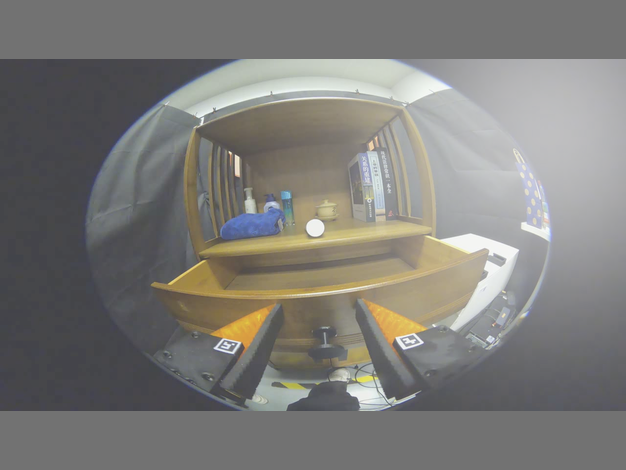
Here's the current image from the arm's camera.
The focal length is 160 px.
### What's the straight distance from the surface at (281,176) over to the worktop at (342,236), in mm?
Roughly 464 millimetres in a straight line.

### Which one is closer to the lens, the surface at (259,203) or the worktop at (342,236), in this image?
Pretty sure it's the worktop at (342,236).

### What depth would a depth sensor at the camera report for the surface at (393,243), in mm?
Roughly 485 millimetres from the viewpoint.

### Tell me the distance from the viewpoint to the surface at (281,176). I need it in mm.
Somewhere near 619 millimetres.

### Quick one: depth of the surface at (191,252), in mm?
The surface at (191,252) sits about 813 millimetres away.

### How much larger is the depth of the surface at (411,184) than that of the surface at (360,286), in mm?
Roughly 905 millimetres farther from the camera.

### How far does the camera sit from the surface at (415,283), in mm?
146 millimetres or so.

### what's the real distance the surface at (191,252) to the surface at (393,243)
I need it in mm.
Around 1136 millimetres.

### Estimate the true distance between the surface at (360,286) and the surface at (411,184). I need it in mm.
I get 1289 millimetres.

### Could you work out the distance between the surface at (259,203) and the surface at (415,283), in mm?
Around 661 millimetres, point to point.

